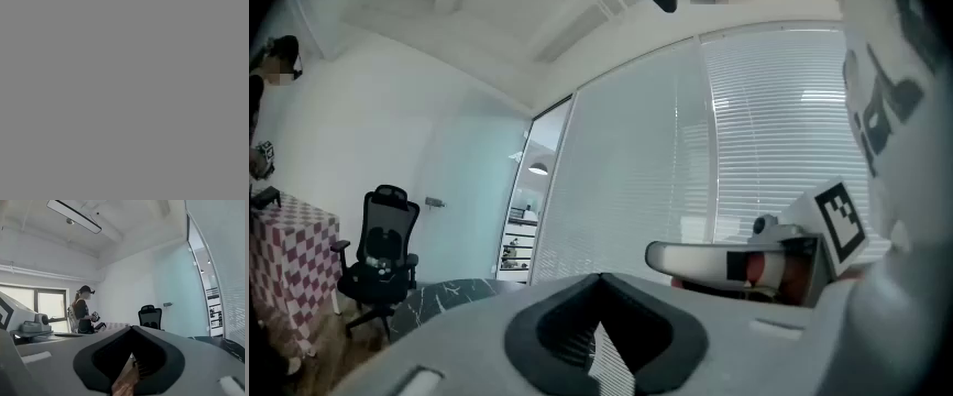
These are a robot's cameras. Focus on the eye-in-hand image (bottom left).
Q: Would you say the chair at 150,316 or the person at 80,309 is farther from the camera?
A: the chair
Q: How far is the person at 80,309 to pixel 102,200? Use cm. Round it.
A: 225 centimetres
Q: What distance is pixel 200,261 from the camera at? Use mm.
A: 1941 millimetres
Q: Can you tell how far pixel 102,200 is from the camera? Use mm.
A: 1271 millimetres
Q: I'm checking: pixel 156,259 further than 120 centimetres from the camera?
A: yes
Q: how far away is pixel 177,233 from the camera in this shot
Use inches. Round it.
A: 64 inches
